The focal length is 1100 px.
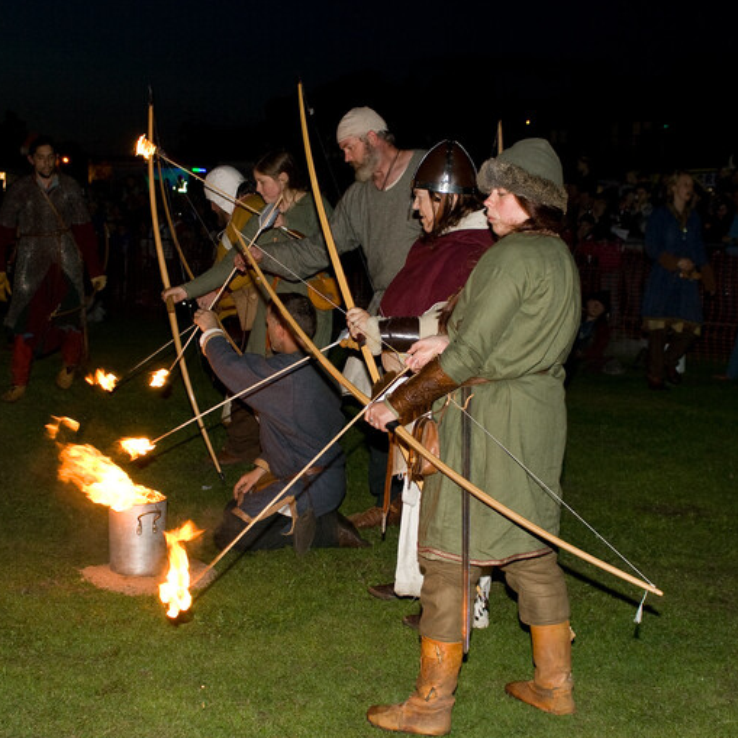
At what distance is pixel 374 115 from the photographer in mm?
5436

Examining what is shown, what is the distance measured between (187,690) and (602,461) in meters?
4.56

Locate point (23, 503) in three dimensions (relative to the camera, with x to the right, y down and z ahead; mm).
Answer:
(-1997, 780, 6380)

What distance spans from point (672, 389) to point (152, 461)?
601 cm

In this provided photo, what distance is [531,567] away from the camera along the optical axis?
3839 millimetres

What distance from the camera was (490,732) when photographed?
3816 mm

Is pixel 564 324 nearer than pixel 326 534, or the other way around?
pixel 564 324

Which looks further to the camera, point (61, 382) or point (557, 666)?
point (61, 382)

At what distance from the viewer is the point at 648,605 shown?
16.9 ft

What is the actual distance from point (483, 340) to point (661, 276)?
8.42 m

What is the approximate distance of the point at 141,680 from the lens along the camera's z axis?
409cm

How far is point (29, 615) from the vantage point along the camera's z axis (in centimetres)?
467

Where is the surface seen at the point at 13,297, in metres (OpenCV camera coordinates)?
(-3.03, -0.61, 9.42)

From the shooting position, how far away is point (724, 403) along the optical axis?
34.3ft

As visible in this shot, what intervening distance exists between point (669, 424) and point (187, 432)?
4.04m

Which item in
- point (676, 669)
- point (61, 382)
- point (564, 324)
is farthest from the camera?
point (61, 382)

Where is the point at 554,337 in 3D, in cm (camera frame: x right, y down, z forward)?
(61, -11, 365)

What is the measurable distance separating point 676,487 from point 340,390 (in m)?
2.60

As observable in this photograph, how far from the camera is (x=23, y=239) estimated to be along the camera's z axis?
951cm

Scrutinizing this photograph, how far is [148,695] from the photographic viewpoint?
13.1 ft

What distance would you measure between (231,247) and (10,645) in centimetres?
318

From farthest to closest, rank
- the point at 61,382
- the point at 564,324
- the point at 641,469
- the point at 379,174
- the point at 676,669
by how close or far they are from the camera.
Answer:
the point at 61,382
the point at 641,469
the point at 379,174
the point at 676,669
the point at 564,324

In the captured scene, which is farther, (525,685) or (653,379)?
(653,379)
